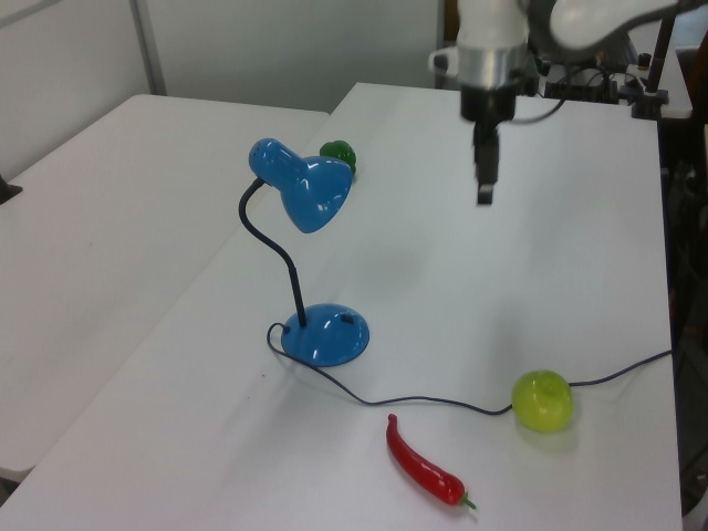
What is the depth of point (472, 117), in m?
0.90
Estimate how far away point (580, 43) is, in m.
0.73
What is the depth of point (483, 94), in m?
0.88
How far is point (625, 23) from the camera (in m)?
0.73
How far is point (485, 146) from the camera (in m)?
0.88
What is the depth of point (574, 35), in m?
0.73
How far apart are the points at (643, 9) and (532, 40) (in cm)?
11.7
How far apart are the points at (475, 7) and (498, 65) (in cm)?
7.7
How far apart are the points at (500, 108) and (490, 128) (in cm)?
2.9
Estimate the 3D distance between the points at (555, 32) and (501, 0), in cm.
10.3
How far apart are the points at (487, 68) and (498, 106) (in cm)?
5.7
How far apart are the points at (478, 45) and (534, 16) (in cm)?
10.6
